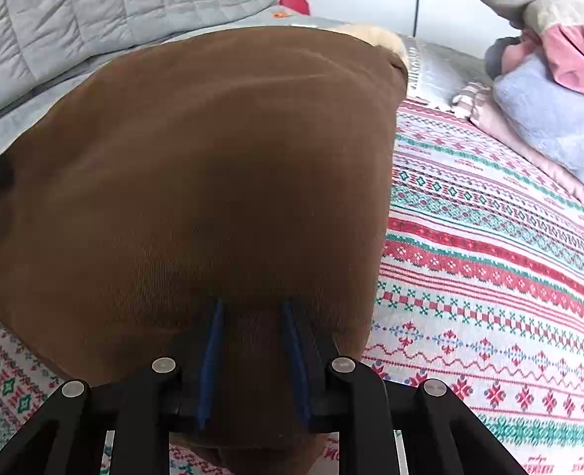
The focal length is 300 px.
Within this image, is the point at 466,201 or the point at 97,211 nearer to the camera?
the point at 97,211

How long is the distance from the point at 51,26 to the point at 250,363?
642mm

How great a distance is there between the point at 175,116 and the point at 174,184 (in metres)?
0.05

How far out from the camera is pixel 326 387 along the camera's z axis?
0.07 m

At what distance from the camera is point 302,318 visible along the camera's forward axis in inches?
3.75

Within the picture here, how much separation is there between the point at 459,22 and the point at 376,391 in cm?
209.6

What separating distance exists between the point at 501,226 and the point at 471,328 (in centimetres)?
12.6

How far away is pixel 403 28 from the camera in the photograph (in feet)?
4.88

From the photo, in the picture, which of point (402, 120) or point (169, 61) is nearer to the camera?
point (169, 61)

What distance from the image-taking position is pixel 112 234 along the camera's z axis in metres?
0.12

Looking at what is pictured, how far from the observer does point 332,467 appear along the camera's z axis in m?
0.12

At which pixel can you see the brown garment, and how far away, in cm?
(204, 181), 12.0 cm

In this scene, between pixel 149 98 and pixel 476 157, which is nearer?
pixel 149 98

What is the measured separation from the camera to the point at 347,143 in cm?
13.0

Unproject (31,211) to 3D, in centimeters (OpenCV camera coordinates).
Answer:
(-15.3, -1.5, 13.0)

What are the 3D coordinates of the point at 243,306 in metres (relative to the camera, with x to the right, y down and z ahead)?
(-0.017, 0.024, 0.105)

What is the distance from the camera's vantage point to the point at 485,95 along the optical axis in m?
0.35

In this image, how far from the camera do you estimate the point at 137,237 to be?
11.4cm
